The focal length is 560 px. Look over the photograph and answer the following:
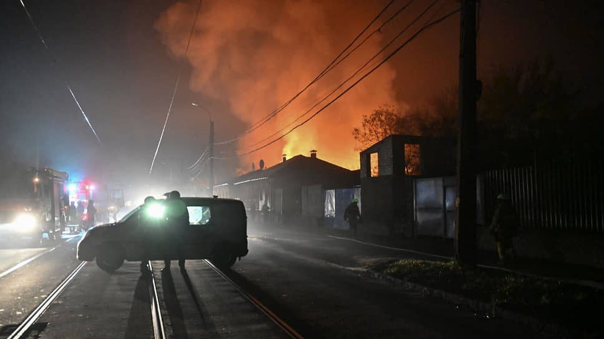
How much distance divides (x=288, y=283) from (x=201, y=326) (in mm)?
4056

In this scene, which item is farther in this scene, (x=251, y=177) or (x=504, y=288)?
(x=251, y=177)

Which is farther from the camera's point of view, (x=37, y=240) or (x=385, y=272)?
(x=37, y=240)

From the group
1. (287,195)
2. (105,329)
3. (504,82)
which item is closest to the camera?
(105,329)

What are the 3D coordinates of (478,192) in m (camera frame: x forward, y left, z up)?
(17.91, -5.64, -0.75)

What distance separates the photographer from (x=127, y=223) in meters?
12.8

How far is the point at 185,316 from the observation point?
7961 mm

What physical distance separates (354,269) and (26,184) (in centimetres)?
1498

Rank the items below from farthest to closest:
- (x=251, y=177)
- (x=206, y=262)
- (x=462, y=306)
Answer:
1. (x=251, y=177)
2. (x=206, y=262)
3. (x=462, y=306)

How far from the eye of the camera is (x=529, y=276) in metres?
10.2

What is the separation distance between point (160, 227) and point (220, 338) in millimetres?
6393

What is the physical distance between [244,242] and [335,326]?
6569mm

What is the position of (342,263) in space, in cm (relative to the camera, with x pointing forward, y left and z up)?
(1466, -105, -245)

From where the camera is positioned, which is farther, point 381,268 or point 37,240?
point 37,240

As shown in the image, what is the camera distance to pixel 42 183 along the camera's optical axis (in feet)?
75.8

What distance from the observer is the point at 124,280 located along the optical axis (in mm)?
11750

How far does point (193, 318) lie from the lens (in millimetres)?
7789

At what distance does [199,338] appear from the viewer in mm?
6668

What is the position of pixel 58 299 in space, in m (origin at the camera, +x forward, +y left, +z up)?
(9.39, 4.07, -2.18)

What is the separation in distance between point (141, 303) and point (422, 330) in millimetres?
4481

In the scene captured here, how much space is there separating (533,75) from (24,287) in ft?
115

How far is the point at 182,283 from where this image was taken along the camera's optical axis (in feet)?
36.6

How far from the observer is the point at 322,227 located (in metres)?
32.4
